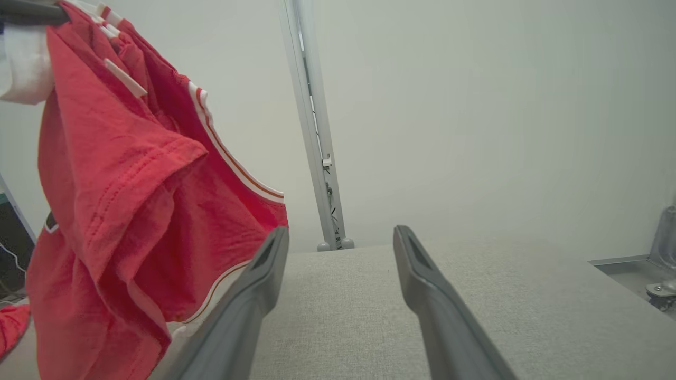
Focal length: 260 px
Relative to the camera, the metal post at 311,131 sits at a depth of 26.5 in.
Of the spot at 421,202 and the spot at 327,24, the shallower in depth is the spot at 327,24.
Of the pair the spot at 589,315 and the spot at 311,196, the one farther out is the spot at 311,196.
